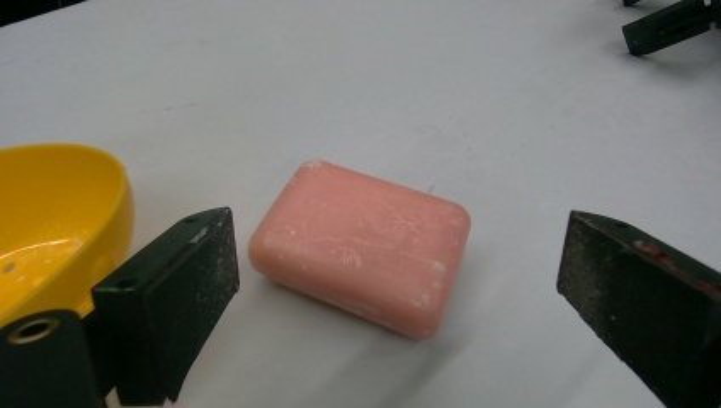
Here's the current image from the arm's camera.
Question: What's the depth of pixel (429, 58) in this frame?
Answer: 25.0cm

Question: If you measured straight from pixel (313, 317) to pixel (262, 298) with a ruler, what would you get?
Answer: 2.3cm

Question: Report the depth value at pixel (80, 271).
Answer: 10.3cm

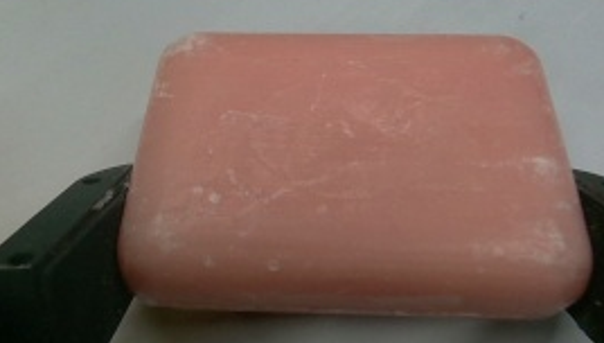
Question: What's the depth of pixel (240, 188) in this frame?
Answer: 7.6cm

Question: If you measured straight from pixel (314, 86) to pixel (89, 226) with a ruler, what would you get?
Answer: 4.3cm

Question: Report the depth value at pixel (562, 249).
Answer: 7.2cm

